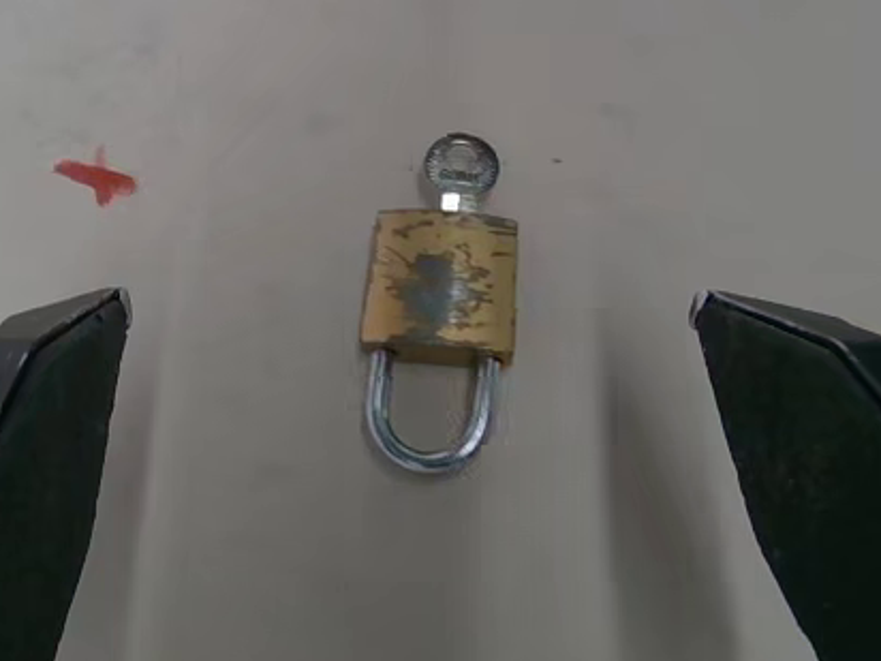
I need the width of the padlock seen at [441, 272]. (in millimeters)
It measures about 22 mm.

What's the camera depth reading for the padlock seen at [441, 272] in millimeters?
123 mm or so.

